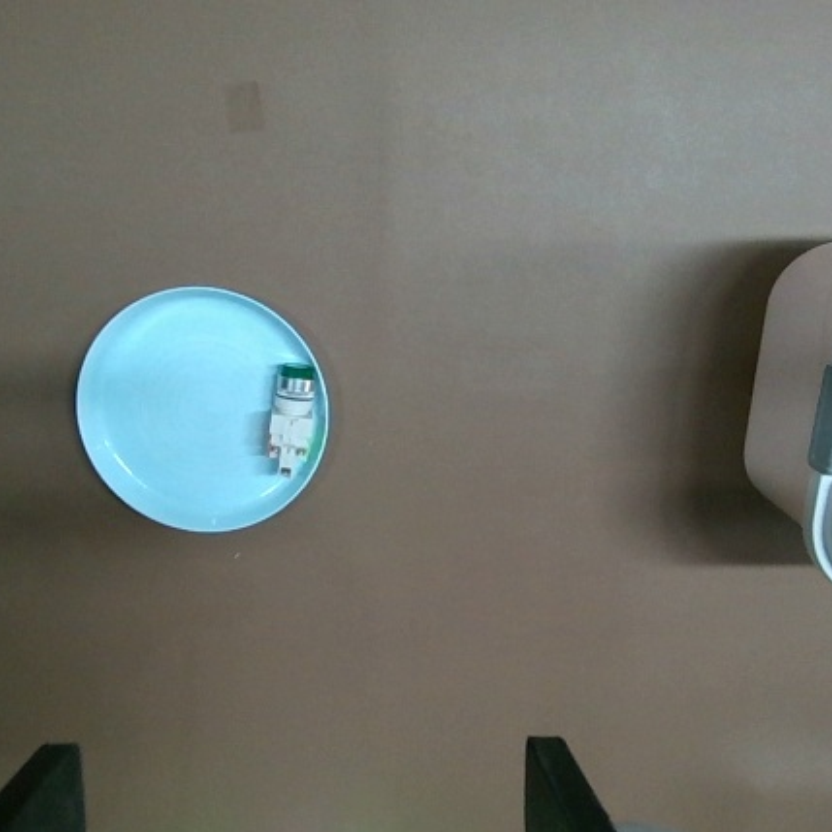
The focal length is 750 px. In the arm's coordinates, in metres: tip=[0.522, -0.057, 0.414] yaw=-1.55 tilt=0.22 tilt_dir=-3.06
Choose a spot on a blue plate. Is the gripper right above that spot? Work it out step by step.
Blue plate: at (179, 373)
Going straight down, the gripper lands at: (332, 383)
Error right in the picture ≈ -0.113 m
Error up in the picture ≈ 0.011 m
Picture right, in the arm's axes = (cos(yaw), sin(yaw)) = (cos(-1.55), sin(-1.55)) = (0.021, -1.000)
Picture up, in the arm's axes = (-sin(yaw), cos(yaw)) = (1.000, 0.021)
Move = error right × picture right + error up × picture up = -0.113 × (0.021, -1.000) + 0.011 × (1.000, 0.021) = (0.009, 0.113) m
Target = tip + move = (0.522, -0.057) + (0.009, 0.113) = (0.531, 0.056) m
Length of the move = √(0.009² + 0.113²) = 0.113 m
Lined up (within 0.02 m)? 0.113 ≥ 0.02, so no
